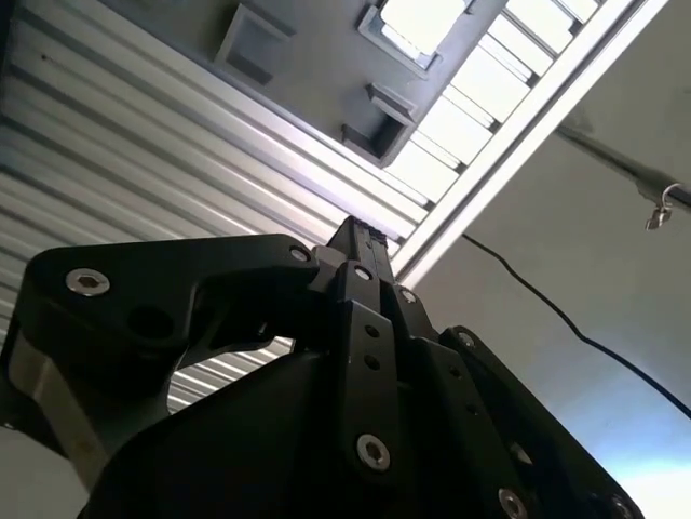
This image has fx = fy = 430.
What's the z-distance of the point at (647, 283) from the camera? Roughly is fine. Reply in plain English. 1.5 meters or so.
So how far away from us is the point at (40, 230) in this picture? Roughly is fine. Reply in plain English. 0.4 meters.
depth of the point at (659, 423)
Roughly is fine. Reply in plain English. 1.9 meters, roughly.
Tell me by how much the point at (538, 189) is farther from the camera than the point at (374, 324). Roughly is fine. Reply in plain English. About 1.2 meters further away.
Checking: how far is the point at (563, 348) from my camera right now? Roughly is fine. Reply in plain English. Approximately 1.6 meters.
